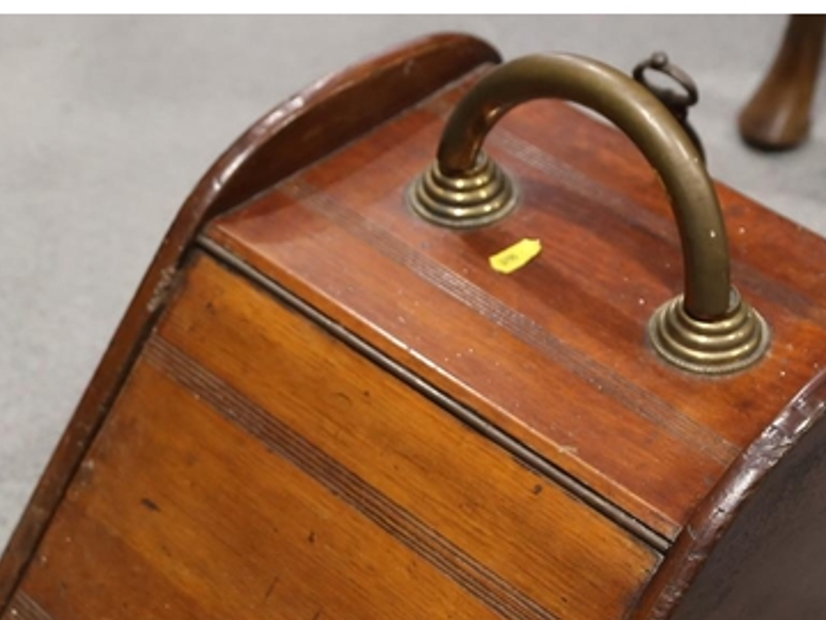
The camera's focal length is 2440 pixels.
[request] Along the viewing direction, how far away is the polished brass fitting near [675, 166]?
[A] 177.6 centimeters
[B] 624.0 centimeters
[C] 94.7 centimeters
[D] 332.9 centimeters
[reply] [C] 94.7 centimeters
